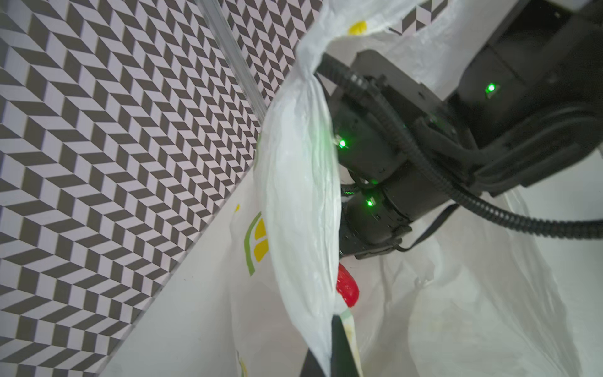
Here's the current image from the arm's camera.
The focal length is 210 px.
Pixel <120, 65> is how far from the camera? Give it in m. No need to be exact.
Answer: ~0.35 m
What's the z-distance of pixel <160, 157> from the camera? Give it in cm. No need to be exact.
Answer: ~41 cm
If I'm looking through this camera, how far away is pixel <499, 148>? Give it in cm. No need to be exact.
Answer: ~11 cm
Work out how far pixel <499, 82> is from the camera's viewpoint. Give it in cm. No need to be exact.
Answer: ~12 cm
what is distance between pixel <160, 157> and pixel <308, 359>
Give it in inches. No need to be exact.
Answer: ~19 in
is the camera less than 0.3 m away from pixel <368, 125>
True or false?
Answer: true
